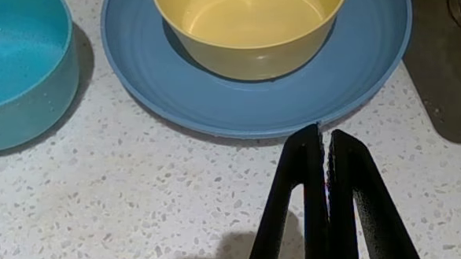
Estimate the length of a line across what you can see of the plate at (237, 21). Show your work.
True size ≈ 20.1 cm
Endpoints: (101, 21), (411, 21)
Size in the image = 411 − 101 = 310 px
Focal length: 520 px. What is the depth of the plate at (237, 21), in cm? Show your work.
Distance from the camera = focal length × true size ÷ size in the image = 520 × 20.1 ÷ 310 = 33.7 cm
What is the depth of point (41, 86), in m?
0.289
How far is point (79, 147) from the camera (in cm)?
33.1
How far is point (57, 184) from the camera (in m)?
0.317
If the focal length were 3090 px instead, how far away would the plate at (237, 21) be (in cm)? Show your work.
Distance from the camera = focal length × true size ÷ size in the image = 3090 × 20.1 ÷ 310 = 200.4 cm
